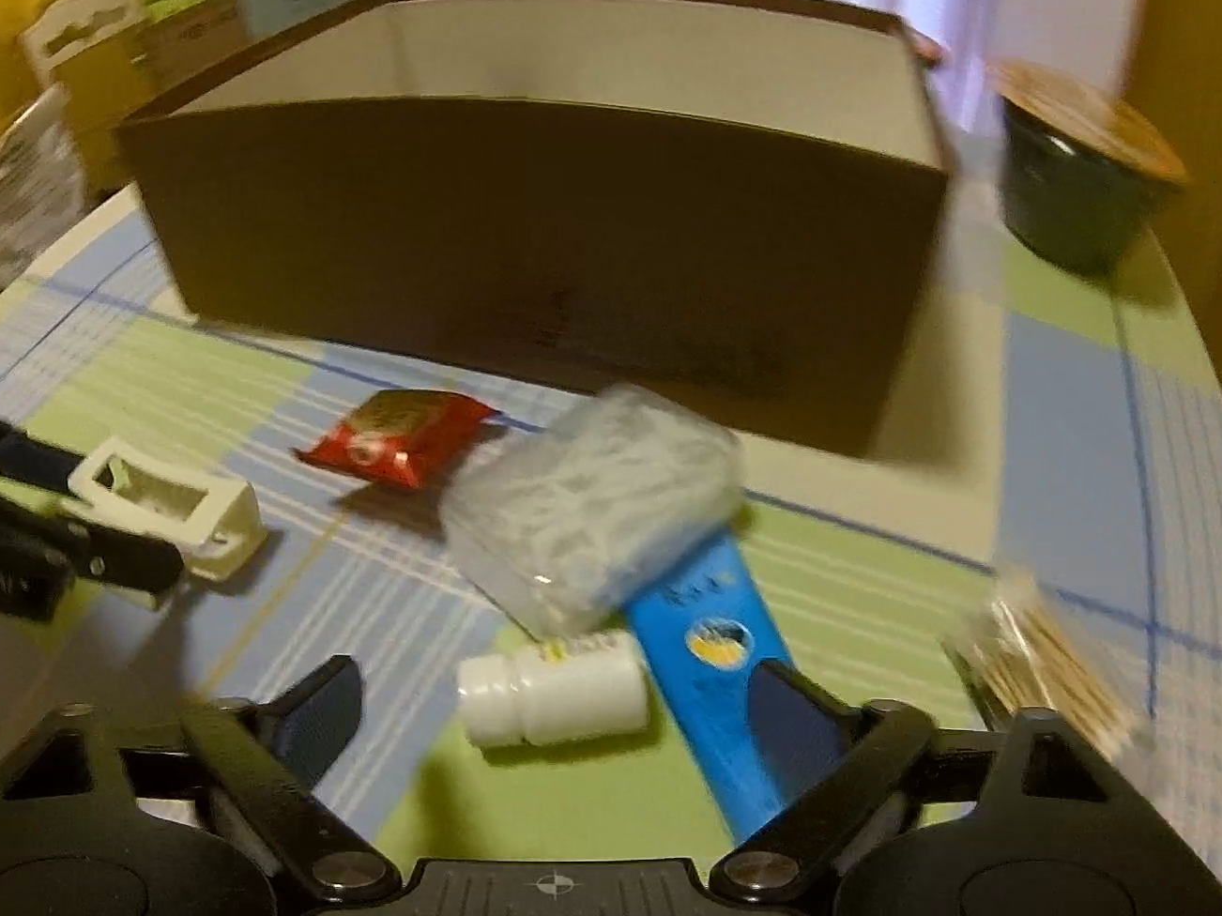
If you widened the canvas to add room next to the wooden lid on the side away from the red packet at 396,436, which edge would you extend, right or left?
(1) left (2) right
2
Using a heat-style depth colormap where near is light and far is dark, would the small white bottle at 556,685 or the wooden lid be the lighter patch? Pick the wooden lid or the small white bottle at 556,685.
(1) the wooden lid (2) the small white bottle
2
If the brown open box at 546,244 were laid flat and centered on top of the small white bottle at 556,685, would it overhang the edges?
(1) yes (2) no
1
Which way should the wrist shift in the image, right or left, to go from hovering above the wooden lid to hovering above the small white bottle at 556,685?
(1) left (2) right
1
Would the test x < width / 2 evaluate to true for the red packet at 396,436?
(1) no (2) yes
2
